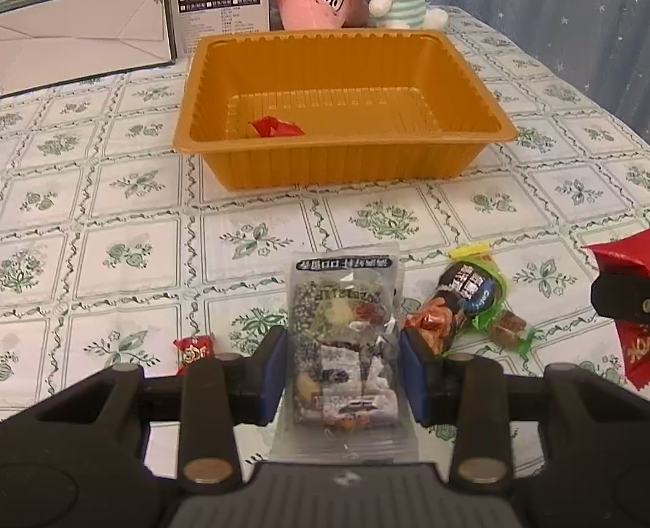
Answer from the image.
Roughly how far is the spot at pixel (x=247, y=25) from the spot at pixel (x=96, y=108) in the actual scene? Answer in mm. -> 230
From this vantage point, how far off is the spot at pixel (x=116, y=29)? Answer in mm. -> 499
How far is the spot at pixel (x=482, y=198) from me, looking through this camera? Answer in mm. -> 381
